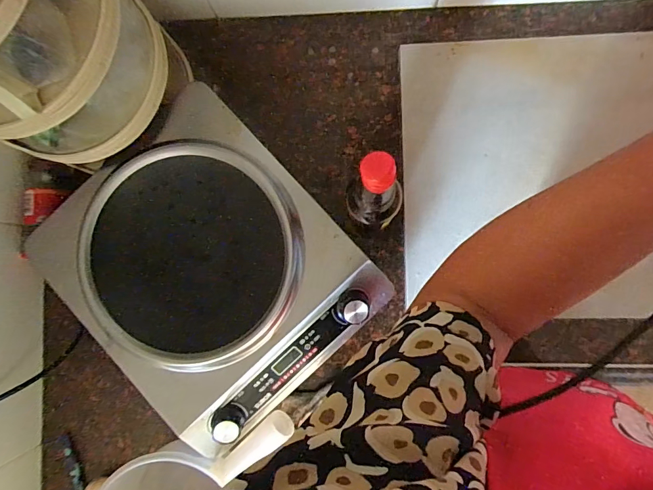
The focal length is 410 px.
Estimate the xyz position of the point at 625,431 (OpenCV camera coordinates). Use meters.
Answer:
(0.220, 0.137, 0.298)

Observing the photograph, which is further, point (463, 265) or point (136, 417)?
point (136, 417)

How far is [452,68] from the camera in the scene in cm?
56.6

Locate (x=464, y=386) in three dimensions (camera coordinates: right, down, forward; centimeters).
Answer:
(8.3, 8.5, 24.4)

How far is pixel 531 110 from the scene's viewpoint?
1.900ft

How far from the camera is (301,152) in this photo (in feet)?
1.927

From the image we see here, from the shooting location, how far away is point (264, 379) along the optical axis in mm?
515

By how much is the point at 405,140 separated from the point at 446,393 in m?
0.416

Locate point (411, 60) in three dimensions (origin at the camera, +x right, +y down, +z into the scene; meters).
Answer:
(0.125, -0.271, 0.596)

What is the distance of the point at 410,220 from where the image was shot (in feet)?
1.894

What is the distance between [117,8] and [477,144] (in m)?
0.479

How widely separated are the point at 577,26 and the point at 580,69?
7.4 centimetres

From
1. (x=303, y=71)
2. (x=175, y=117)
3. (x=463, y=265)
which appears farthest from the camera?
(x=303, y=71)

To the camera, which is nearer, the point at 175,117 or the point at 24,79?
the point at 24,79

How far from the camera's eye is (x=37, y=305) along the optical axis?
67.5cm

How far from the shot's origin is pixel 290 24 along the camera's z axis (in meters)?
0.633

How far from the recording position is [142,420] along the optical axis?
1.942ft

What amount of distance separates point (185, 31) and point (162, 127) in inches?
7.66

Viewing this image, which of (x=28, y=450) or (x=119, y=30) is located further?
(x=28, y=450)

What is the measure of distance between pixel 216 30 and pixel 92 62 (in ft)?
0.891

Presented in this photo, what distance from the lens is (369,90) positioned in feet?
2.022

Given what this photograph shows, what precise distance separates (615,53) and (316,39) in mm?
433

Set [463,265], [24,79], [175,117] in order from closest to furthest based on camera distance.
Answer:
1. [463,265]
2. [24,79]
3. [175,117]
